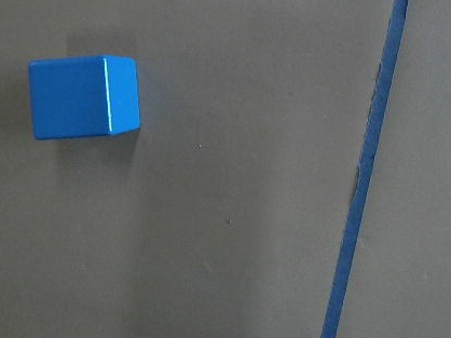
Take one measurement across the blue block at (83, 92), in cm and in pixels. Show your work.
Physical size ≈ 4.7 cm
Edges: (81, 57), (87, 135)
Apparent size = √((87 − 81)² + (135 − 57)²) = 78 px
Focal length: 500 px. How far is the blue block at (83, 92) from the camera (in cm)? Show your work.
Distance from the camera = focal length × physical size ÷ apparent size = 500 × 4.7 ÷ 78 = 30.1 cm
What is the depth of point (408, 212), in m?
0.35
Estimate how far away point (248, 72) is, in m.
0.35
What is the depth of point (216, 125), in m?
0.35
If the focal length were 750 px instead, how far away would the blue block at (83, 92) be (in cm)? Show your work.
Distance from the camera = focal length × physical size ÷ apparent size = 750 × 4.7 ÷ 78 = 45.2 cm
